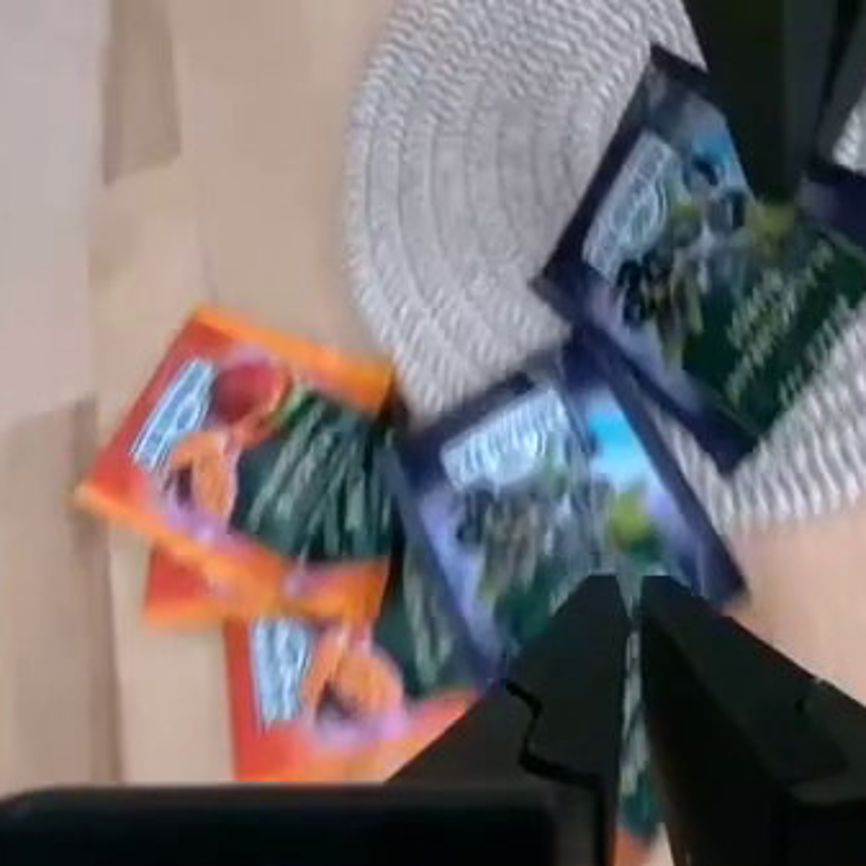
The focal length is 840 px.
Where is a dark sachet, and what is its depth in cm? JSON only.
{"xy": [715, 281], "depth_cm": 19.5}
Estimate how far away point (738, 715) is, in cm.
6.8
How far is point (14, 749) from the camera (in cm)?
23.3
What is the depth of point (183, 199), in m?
0.256
